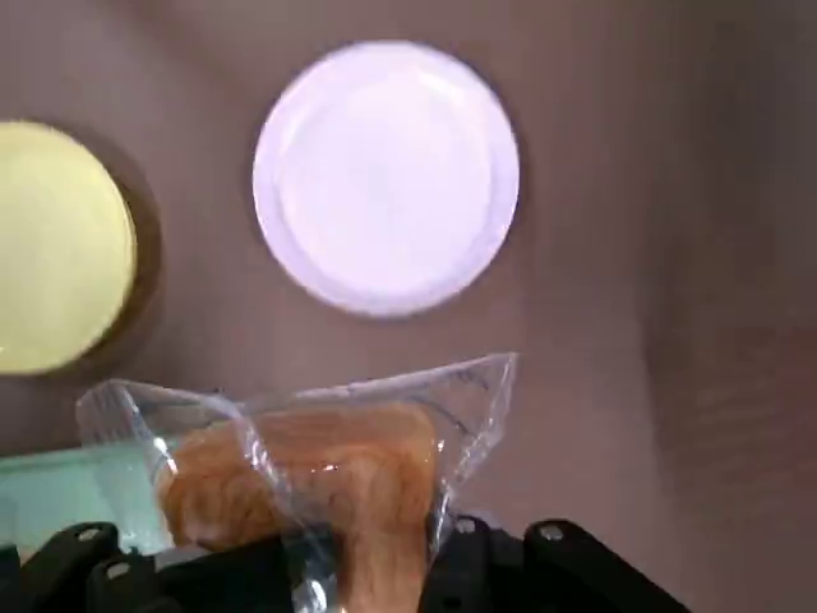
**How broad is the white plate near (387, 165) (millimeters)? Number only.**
186

